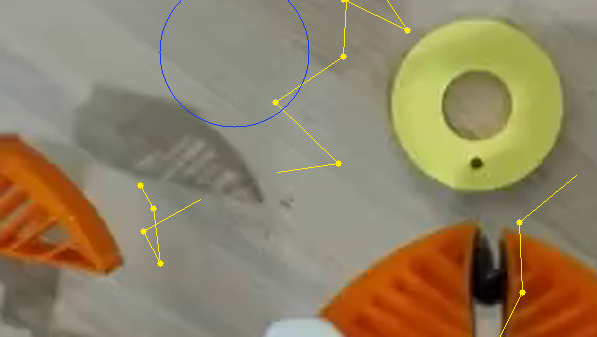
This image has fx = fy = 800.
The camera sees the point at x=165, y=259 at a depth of 468 millimetres.
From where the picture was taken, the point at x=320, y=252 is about 448 millimetres away.
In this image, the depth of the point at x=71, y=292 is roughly 482 millimetres.
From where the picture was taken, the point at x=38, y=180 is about 291 millimetres away.
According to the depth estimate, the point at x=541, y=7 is 404 millimetres from the camera.
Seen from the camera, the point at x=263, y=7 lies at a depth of 435 millimetres.
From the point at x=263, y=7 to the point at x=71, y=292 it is 194 millimetres.
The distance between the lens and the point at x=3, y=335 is 495 millimetres.
